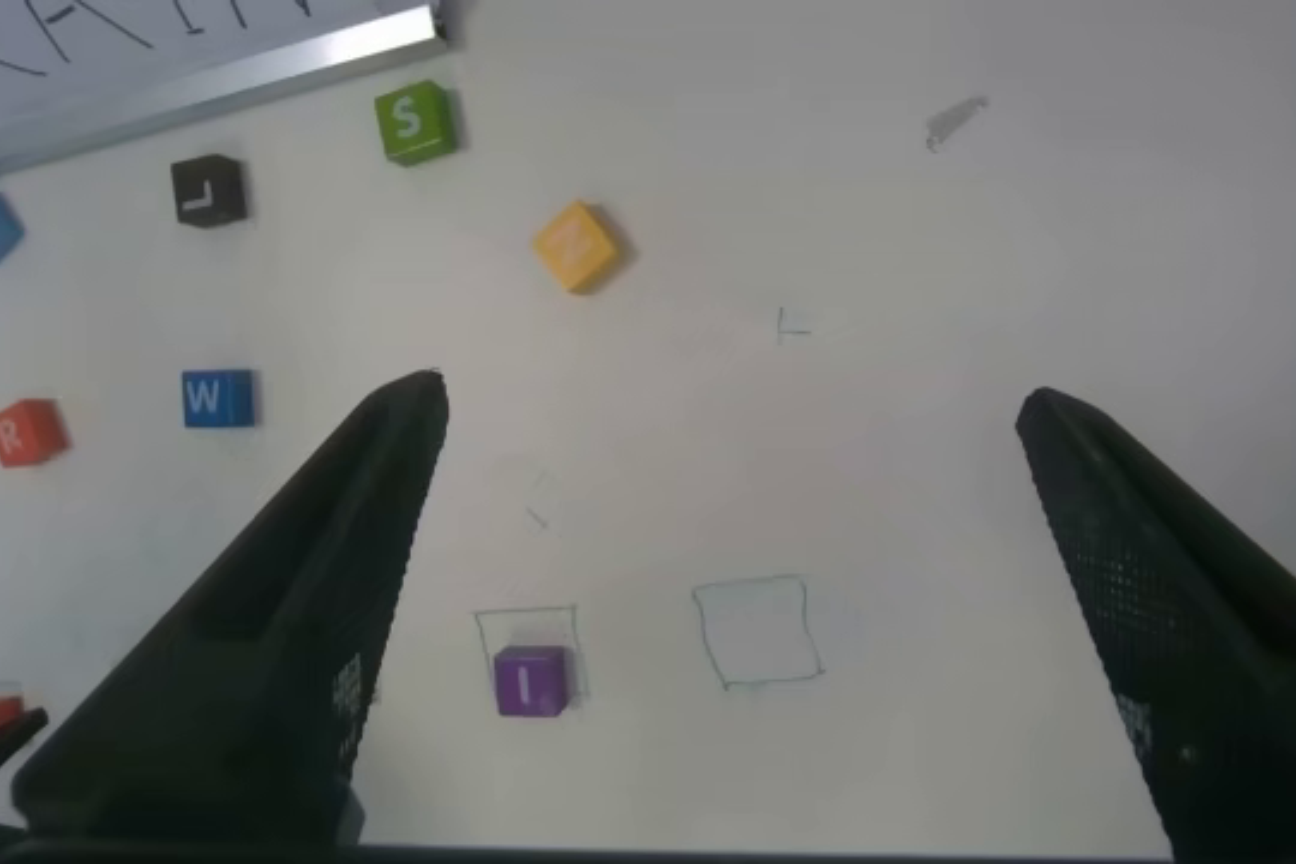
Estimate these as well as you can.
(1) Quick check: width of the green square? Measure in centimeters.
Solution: 3.3
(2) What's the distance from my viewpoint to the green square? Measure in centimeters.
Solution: 35.2
